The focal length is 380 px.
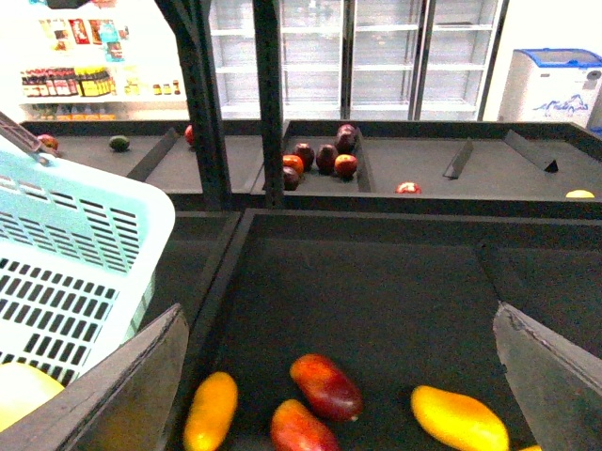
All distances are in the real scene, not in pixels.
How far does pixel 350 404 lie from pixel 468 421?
0.487ft

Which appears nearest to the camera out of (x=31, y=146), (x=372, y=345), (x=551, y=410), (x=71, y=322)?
(x=551, y=410)

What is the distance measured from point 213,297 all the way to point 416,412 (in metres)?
0.335

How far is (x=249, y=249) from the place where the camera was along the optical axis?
0.840 metres

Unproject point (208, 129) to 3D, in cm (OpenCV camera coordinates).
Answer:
(-20.1, -21.8, 80.6)

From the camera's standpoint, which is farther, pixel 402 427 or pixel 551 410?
pixel 402 427

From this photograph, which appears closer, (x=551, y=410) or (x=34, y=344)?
(x=551, y=410)

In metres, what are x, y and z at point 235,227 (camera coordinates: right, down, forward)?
(-0.149, -0.005, 0.848)

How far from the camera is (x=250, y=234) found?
2.793 feet

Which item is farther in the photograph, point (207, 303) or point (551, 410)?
point (207, 303)

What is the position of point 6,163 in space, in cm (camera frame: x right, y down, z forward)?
(-27.7, -6.3, 34.8)

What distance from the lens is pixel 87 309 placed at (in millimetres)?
460

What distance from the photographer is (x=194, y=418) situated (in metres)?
0.467

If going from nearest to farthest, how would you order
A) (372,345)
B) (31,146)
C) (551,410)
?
1. (551,410)
2. (31,146)
3. (372,345)

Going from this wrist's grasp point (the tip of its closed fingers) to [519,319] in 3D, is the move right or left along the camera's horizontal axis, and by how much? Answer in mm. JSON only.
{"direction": "right", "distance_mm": 45}

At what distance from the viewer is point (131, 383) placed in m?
0.072

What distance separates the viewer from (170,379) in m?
0.090

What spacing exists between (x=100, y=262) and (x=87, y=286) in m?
0.047

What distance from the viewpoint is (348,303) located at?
28.64 inches

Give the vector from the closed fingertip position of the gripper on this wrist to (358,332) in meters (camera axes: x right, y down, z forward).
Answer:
(0.093, 0.157, 0.557)

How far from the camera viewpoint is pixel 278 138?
2.699 feet

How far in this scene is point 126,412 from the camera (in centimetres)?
7.2

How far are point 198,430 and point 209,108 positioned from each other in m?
0.613

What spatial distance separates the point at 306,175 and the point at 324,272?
0.391 meters

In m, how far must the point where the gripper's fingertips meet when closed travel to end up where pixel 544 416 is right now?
0.053

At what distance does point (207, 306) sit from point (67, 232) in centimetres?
22.2

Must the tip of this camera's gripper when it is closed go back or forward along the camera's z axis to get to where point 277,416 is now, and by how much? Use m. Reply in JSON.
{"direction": "forward", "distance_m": 0.382}
